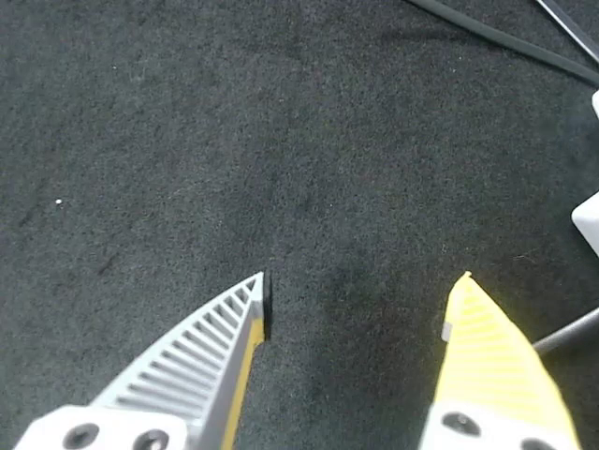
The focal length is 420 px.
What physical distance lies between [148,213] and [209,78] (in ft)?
0.207

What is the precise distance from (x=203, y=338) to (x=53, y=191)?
0.118m

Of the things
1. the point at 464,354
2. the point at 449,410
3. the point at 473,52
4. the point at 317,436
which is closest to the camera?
the point at 449,410

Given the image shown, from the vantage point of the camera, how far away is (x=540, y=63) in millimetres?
176

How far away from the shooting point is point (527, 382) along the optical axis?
85 millimetres

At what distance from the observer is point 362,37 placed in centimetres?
18.2

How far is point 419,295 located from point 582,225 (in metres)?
0.064

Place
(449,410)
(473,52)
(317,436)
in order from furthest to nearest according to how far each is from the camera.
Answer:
(473,52) > (317,436) > (449,410)

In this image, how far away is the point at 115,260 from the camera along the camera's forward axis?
0.172 meters

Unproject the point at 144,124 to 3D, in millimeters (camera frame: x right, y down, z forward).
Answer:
(-61, -41, 181)

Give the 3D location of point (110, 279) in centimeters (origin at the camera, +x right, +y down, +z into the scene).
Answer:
(-7.1, 2.4, 17.0)

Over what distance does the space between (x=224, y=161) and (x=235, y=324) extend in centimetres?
8.7

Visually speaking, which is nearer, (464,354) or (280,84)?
(464,354)

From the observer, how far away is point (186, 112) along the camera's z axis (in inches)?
7.12

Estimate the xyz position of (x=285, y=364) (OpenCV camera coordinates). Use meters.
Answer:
(-0.001, 0.054, 0.161)

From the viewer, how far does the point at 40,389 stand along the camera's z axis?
0.540 ft

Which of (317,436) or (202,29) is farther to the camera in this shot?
(202,29)

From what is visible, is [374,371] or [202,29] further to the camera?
[202,29]

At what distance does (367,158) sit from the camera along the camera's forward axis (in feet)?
0.568

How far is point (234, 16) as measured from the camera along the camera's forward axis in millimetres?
187

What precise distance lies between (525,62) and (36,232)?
213mm

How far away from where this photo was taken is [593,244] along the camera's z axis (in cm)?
15.4

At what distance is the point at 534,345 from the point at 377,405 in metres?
0.062
